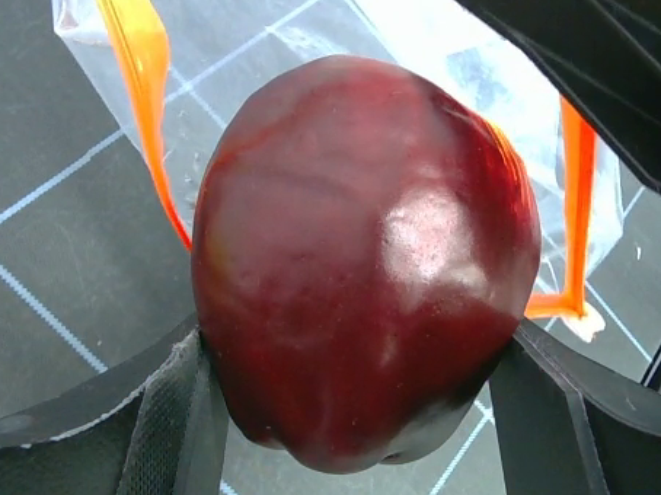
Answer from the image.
- please estimate depth for the spot at (240, 443)
I need it in centimetres. No need to be exact. Number only.
= 24
- At what distance from the camera does the spot at (6, 66) appear, in centimetres? No need to be exact. Number only.
= 24
- distance from camera to the spot at (504, 5), in centimetres? No need to be exact. Number only.
= 14
- Looking at this photo, would you say the spot at (79, 351) is nearer to the camera than the spot at (388, 366)? Reply YES or NO.
= NO.
- Depth to the spot at (318, 382), please. I need it in centimetres. No need to be exact. Number only.
= 10
- How far off is the spot at (214, 456) from whoever took this picture, in centimetres? No need to be exact. Number only.
= 12
